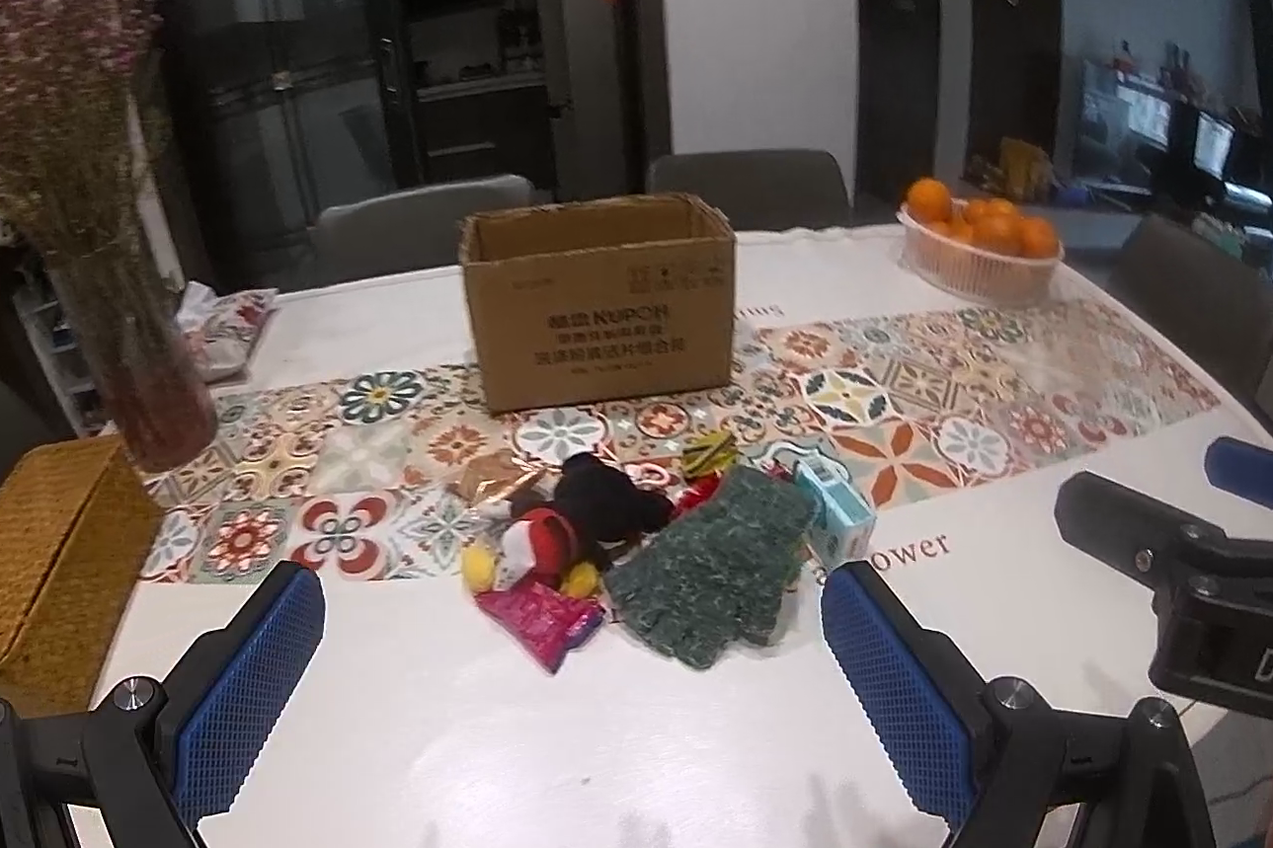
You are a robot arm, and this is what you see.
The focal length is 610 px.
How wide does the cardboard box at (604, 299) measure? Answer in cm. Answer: 23.0 cm
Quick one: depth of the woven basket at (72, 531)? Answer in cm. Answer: 34.7 cm
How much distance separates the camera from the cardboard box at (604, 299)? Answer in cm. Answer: 51.1 cm
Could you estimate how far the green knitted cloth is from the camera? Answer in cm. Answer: 34.1 cm
